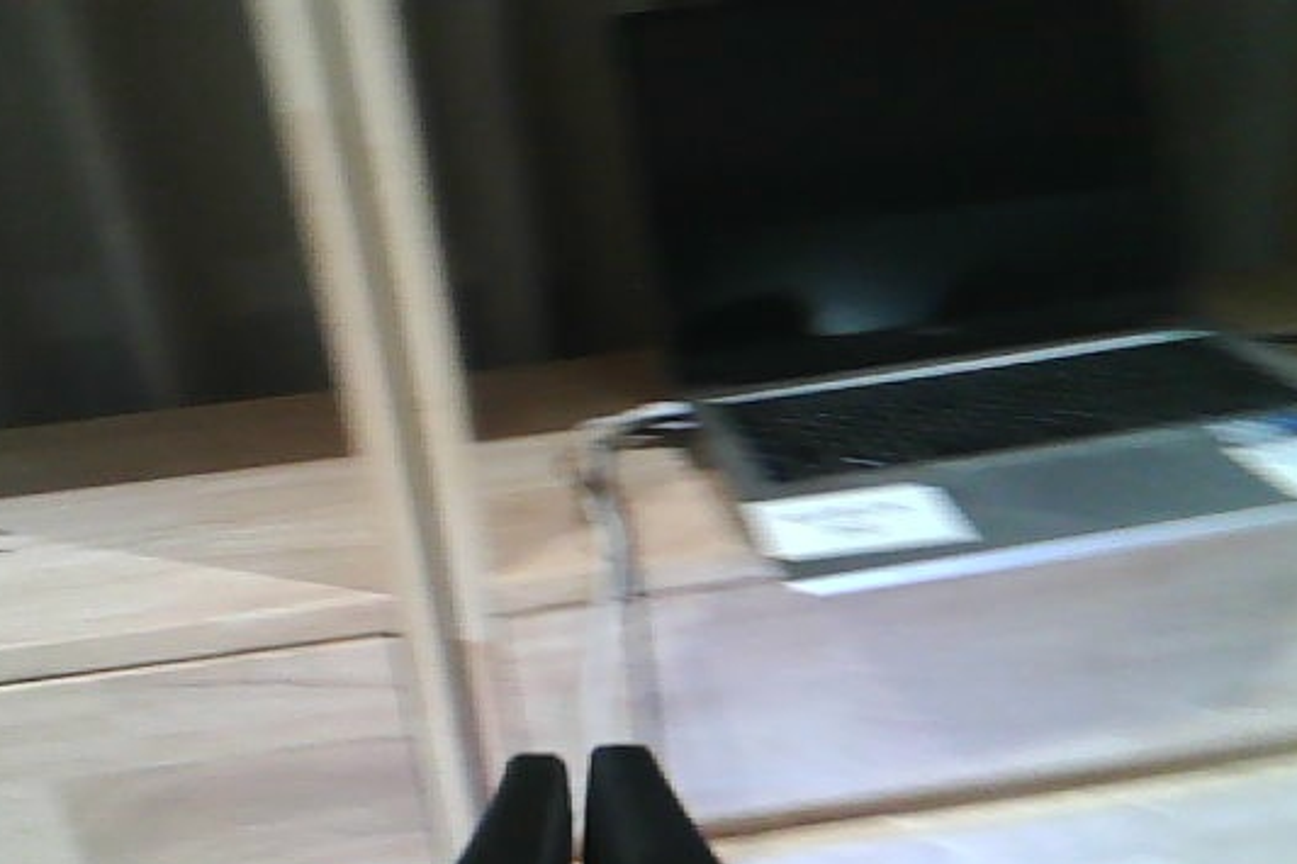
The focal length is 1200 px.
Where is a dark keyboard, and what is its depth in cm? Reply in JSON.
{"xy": [950, 414], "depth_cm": 62.2}
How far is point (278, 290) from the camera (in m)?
0.859
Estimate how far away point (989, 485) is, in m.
0.550
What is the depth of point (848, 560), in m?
0.495
